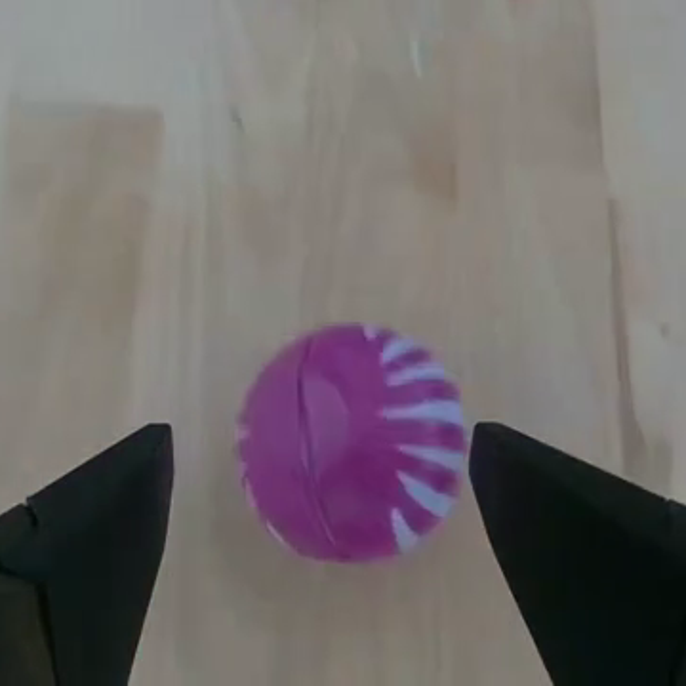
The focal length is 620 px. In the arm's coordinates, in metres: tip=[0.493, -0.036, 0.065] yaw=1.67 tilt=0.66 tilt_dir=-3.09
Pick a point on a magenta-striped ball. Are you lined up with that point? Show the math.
Magenta-striped ball: at (351, 443)
Going straight down, the gripper lands at: (314, 471)
Error right in the image ≈ 0.008 m
Error up in the image ≈ 0.005 m
Image right, in the arm's axes = (cos(yaw), sin(yaw)) = (cos(1.67), sin(1.67)) = (-0.099, 0.995)
Image up, in the arm's axes = (-sin(yaw), cos(yaw)) = (-0.995, -0.099)
Move = error right · image right + error up · image up = 0.008 · (-0.099, 0.995) + 0.005 · (-0.995, -0.099) = (-0.006, 0.007) m
New position = tip + move = (0.493, -0.036) + (-0.006, 0.007) = (0.487, -0.029) m
Length of the move = √((-0.006)² + 0.007²) = 0.009 m
Lined up (within 0.02 m)? 0.009 < 0.02, so yes
